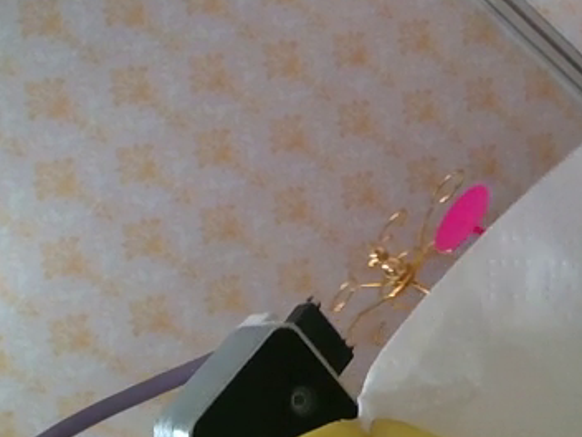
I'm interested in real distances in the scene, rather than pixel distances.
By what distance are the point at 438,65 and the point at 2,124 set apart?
54.9cm

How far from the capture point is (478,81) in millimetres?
879

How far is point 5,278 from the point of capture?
31.55 inches

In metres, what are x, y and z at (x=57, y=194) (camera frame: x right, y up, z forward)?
(-0.274, 0.029, 0.804)

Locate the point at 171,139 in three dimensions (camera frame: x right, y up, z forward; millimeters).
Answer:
(-145, 97, 819)

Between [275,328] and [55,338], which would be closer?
[275,328]

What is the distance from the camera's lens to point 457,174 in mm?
884

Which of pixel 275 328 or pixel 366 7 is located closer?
pixel 275 328

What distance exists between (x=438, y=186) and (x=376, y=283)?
161 millimetres

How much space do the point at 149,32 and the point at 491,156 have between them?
1.583 ft

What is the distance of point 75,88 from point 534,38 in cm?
60.5

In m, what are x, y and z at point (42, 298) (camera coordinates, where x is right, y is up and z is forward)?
(-0.292, -0.095, 0.810)

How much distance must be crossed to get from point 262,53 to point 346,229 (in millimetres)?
251

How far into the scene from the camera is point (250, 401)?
0.169 metres

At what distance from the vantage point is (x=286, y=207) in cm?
84.8

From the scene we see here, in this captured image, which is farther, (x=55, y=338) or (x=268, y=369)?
(x=55, y=338)

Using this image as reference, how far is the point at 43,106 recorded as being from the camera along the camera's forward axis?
0.795 metres

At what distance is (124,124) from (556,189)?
28.32 inches

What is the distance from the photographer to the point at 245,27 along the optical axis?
82.3 centimetres

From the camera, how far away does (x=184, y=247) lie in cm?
83.1

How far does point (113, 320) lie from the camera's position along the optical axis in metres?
0.824
